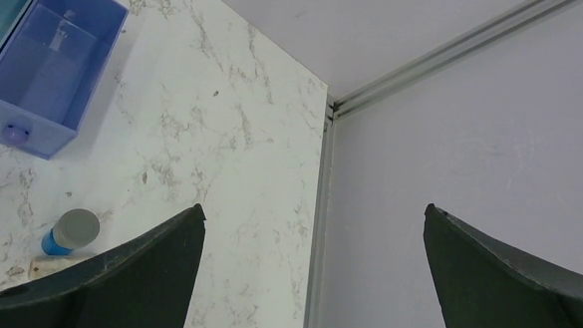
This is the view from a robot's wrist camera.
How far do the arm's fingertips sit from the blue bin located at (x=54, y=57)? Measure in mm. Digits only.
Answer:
409
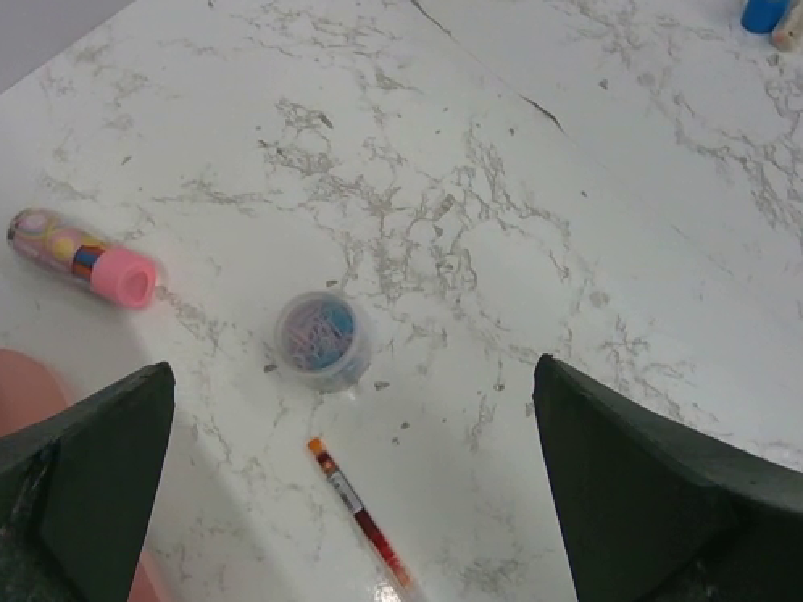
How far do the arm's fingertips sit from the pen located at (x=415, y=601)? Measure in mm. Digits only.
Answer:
308
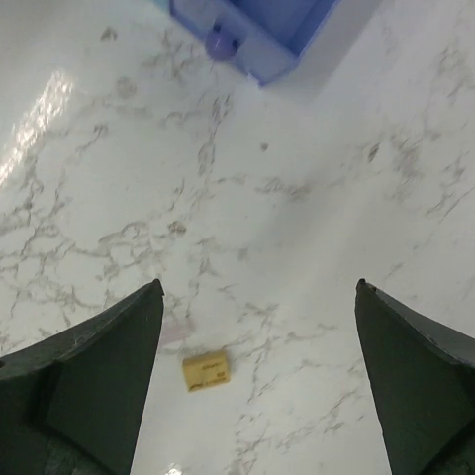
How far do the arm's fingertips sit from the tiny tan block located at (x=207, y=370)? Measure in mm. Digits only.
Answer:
159
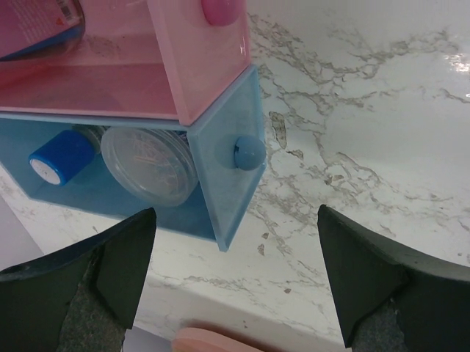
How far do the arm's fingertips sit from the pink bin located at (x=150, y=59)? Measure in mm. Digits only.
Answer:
115
